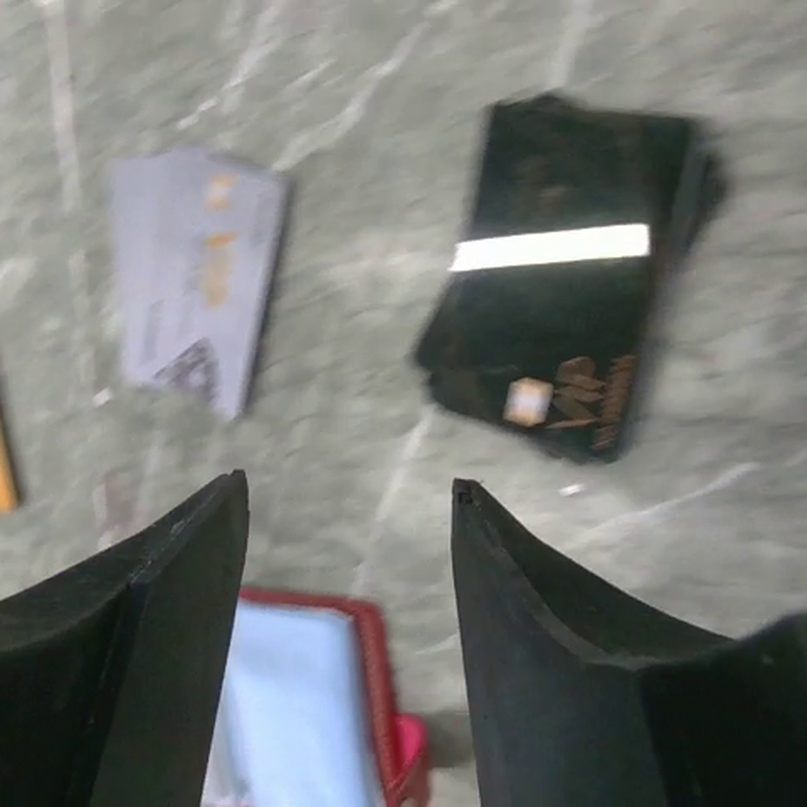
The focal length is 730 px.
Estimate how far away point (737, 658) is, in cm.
3.8
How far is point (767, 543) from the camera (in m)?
0.180
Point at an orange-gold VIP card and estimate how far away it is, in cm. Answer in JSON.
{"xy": [199, 202], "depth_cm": 25.4}
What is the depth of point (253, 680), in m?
0.281
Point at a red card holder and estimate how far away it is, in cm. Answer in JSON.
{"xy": [397, 730], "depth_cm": 25.6}
